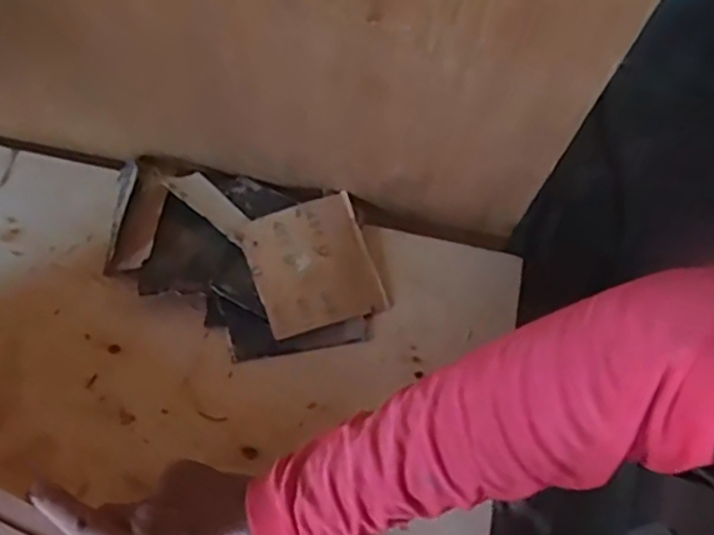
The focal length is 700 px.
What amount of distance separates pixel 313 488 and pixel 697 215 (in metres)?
1.790

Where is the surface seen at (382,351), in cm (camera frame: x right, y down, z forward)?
(2.0, 6.9, 58.0)

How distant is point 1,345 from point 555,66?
0.460 m

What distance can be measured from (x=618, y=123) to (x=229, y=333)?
1538mm

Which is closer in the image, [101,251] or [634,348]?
[634,348]

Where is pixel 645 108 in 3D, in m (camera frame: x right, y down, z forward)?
(0.729, -0.403, 1.829)

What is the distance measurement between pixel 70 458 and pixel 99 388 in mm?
57

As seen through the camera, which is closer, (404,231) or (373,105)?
(373,105)

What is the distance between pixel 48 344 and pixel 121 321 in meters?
0.061

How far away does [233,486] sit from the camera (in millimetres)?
466

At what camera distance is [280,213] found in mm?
600

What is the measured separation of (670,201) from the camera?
6.241ft

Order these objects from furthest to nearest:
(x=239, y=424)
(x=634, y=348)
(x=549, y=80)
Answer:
(x=239, y=424) → (x=549, y=80) → (x=634, y=348)

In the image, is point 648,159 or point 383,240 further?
point 648,159

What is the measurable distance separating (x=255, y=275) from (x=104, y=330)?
0.132 metres

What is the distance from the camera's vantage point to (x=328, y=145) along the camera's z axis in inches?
21.61

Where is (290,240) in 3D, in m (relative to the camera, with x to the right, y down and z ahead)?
(-0.056, -0.023, 0.591)

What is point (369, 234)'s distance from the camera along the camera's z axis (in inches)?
24.48

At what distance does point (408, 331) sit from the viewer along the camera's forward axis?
589mm

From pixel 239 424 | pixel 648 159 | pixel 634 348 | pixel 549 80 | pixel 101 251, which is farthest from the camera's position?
pixel 648 159

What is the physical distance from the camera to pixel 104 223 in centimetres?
61.0

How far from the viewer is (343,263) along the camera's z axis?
58.9 centimetres

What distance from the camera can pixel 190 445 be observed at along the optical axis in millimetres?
533
